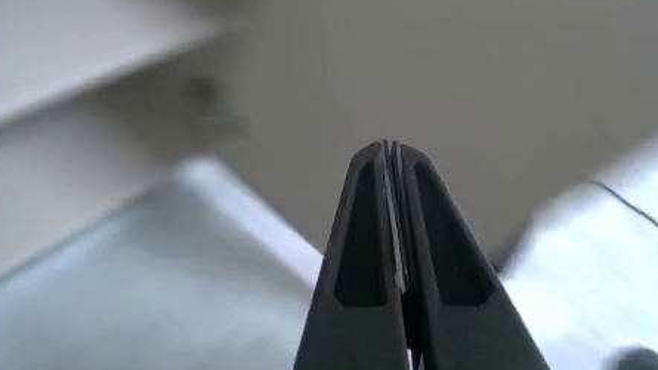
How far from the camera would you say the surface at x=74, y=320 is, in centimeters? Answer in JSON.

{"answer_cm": 72.5}

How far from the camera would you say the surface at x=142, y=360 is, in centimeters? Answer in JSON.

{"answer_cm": 73.5}

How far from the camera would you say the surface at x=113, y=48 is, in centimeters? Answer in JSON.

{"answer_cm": 44.6}

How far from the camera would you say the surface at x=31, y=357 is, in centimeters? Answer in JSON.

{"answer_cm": 68.5}

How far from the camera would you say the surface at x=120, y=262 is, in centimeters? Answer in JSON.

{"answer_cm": 78.7}

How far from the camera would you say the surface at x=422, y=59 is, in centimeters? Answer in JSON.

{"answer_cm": 46.8}

